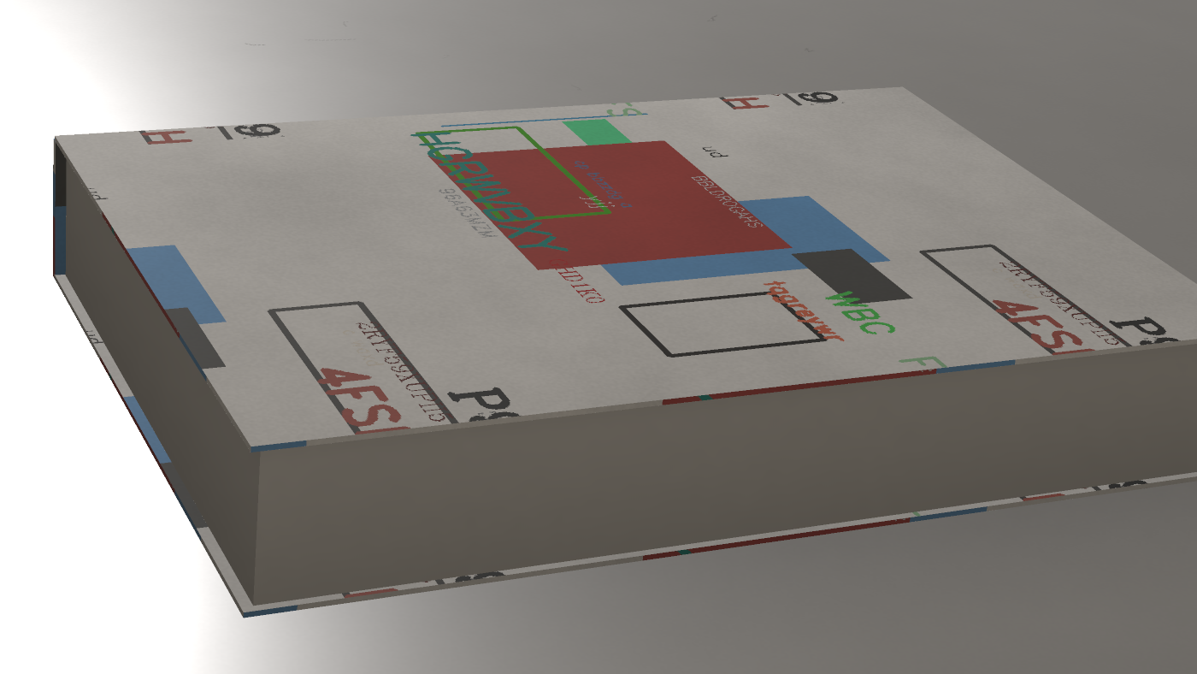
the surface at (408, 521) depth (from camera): 38 cm.
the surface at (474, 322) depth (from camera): 41 cm.
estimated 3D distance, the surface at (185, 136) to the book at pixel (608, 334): 11 cm.
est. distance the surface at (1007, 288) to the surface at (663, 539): 9 cm.
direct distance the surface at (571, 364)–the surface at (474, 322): 2 cm.
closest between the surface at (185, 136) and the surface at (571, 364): The surface at (571, 364).
